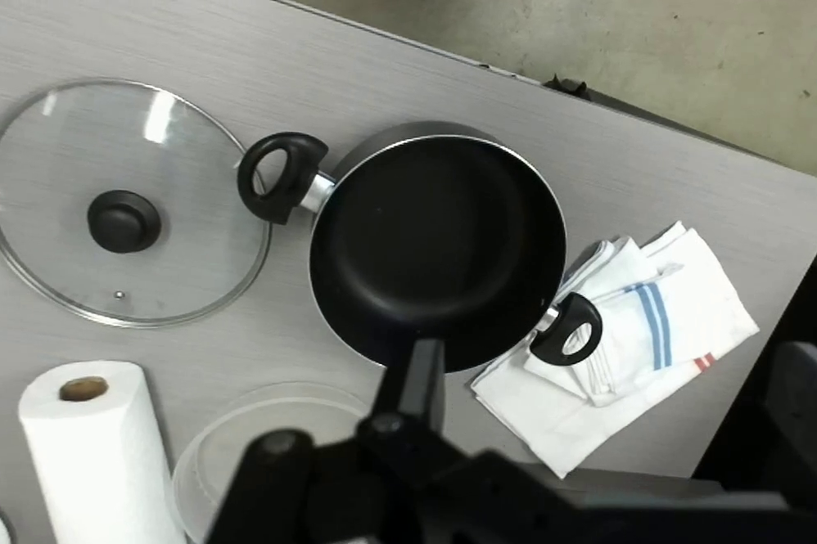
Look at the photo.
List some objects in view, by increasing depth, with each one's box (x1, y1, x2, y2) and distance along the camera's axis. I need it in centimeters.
- black cooking pot: [237, 122, 602, 371]; 63.6 cm
- white folded towel: [471, 225, 757, 478]; 78.9 cm

